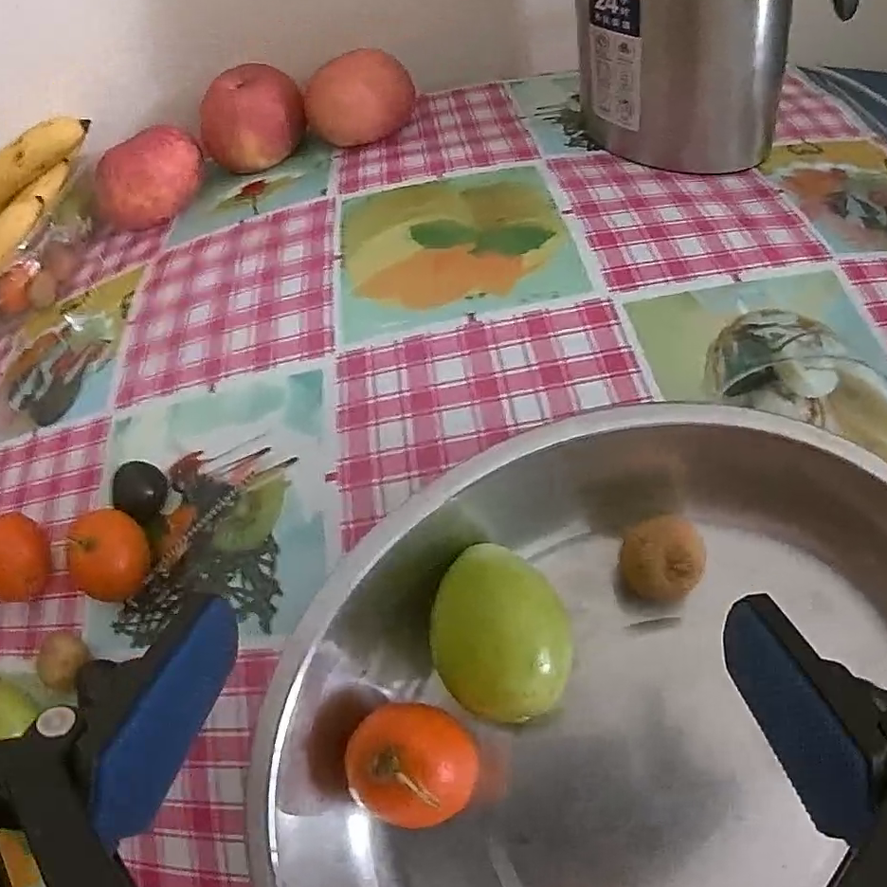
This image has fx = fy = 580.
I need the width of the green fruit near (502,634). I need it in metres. 0.040 metres
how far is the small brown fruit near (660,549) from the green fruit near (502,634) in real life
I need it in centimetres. 5.3 centimetres
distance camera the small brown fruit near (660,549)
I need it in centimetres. 16.2 centimetres
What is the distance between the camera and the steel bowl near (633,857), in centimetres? 13.2 centimetres
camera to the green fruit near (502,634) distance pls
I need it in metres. 0.145 metres
